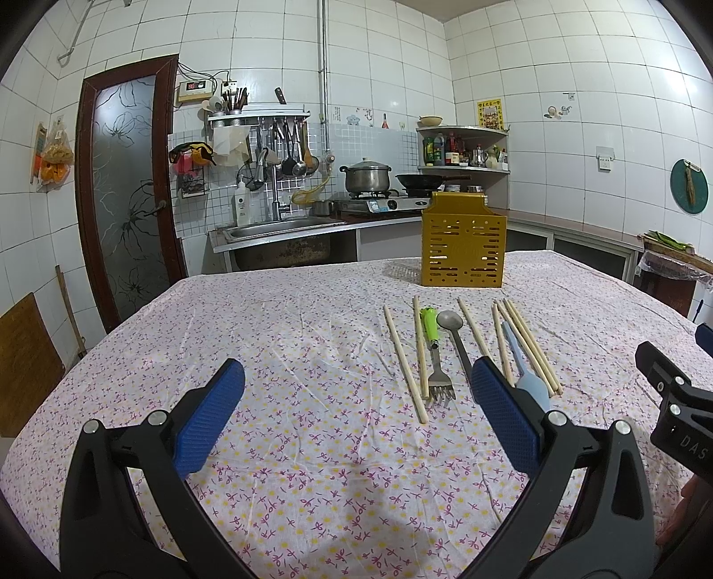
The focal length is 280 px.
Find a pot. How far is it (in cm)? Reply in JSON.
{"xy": [367, 175], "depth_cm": 136.0}
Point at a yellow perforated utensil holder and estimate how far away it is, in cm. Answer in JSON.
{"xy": [461, 234], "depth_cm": 43.6}
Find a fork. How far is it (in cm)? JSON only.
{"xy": [439, 382], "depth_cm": 24.1}
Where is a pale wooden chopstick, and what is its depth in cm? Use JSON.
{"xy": [390, 320], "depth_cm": 35.6}
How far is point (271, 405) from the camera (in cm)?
22.1
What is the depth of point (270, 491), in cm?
13.7
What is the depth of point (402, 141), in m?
1.859
